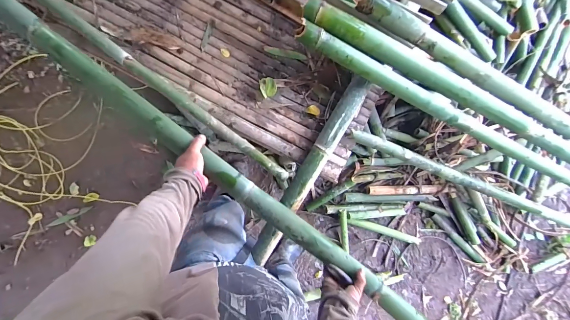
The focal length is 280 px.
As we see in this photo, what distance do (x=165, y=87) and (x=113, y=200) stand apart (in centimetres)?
75.6

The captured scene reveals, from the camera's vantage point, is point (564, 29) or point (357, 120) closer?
point (357, 120)

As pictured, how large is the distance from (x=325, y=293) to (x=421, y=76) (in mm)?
679

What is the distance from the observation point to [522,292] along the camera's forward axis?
1515mm

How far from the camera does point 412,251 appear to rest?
1491mm

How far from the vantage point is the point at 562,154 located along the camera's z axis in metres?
1.055

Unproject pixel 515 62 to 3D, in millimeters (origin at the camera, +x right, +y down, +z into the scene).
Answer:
(984, -415, 1212)

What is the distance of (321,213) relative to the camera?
4.715ft

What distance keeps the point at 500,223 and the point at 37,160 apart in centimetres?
232.2

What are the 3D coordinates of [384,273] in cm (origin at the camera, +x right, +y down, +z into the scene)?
(50.9, 58.4, 145.7)

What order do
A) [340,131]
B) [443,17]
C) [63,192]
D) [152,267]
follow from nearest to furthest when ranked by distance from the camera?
[152,267]
[340,131]
[443,17]
[63,192]

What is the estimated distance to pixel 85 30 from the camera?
2.637ft

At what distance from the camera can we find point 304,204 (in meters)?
1.439

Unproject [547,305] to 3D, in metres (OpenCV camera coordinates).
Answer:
(1.408, 0.778, 1.522)

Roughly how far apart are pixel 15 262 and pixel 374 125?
169.2 cm

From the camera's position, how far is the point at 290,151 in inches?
35.36

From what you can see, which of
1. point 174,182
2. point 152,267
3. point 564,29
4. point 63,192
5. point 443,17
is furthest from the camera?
point 63,192

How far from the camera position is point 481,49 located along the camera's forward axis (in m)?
1.030

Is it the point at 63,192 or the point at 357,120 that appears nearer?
the point at 357,120

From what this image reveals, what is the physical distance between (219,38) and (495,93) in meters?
0.962

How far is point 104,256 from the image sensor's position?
0.296m

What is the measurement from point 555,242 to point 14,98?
2824 millimetres

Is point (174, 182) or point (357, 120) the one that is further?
point (357, 120)
